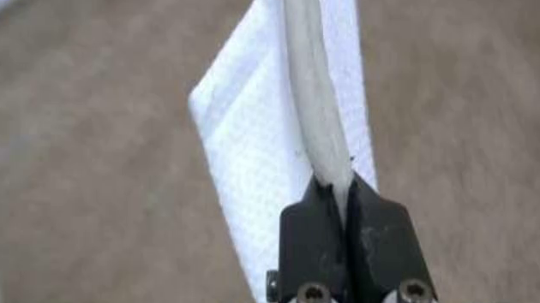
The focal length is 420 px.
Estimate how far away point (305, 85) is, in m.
0.124
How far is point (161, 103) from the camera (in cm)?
71.8
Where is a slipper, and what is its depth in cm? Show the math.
Position in the image: (305, 60)
Opposite edges: (288, 62), (327, 56)
Size in pixels = √((327 − 288)² + (62 − 56)²) = 39 px
True size ≈ 1.2 cm
Distance = focal length × true size ÷ size in pixels = 420 × 1.2 ÷ 39 = 12.9 cm
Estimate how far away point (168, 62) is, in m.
0.768
